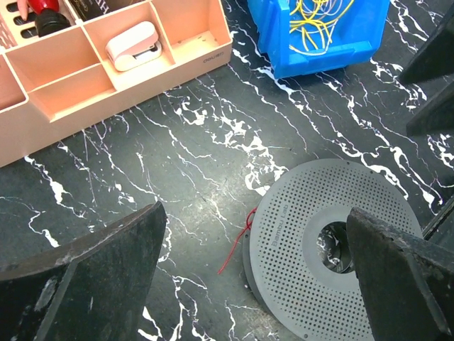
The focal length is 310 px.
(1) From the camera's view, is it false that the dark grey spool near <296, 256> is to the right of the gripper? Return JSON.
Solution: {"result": "no"}
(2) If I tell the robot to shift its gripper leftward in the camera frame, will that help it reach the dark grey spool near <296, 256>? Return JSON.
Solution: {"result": "no"}
